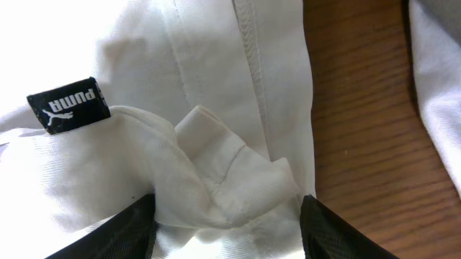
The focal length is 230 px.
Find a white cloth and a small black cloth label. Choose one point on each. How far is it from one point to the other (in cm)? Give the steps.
White cloth: at (436, 46), depth: about 7.9 cm
Small black cloth label: at (69, 106), depth: about 7.8 cm
Gap across the image: about 12.6 cm
Depth gap = 7.9 - 7.8 = 0.1 cm
Straight-line distance = sqrt(gap across the image^2 + depth gap^2) = sqrt(12.6^2 + 0.1^2) = 12.6 cm
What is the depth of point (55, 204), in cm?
8.8
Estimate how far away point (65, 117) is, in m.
0.079
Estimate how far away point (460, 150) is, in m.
0.090
